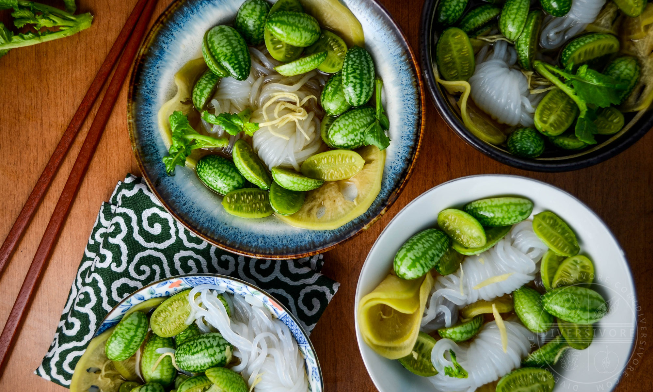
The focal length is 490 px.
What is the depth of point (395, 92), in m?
0.243
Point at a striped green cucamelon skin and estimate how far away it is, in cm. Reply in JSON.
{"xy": [499, 210], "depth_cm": 24.2}
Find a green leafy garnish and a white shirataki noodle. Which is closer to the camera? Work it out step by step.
Green leafy garnish: at (584, 94), depth ~ 22.7 cm
White shirataki noodle: at (483, 269), depth ~ 25.5 cm
Compare the depths: 22.7 < 25.5
Answer: green leafy garnish
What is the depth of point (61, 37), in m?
0.289
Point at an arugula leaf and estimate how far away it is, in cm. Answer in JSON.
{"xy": [378, 124], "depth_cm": 24.0}
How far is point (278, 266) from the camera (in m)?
0.288
